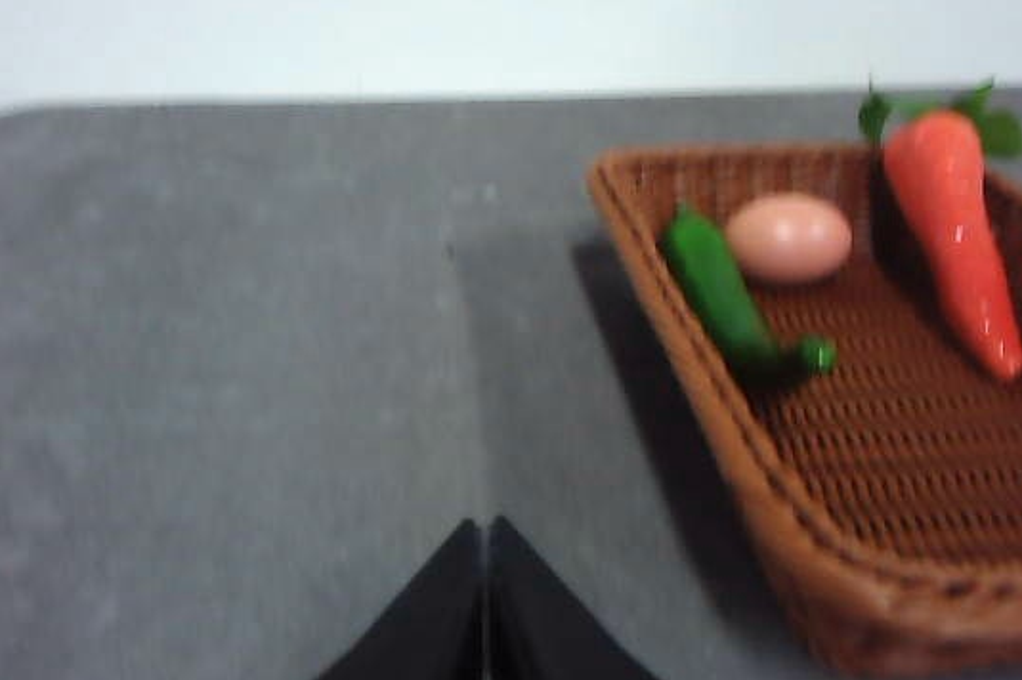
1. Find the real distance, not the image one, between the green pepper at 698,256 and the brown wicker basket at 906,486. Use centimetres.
13.0 cm
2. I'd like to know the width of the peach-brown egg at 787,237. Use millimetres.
57 mm
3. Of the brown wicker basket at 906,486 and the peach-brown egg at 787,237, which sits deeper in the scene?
The peach-brown egg
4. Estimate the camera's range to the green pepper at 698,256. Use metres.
0.385 m
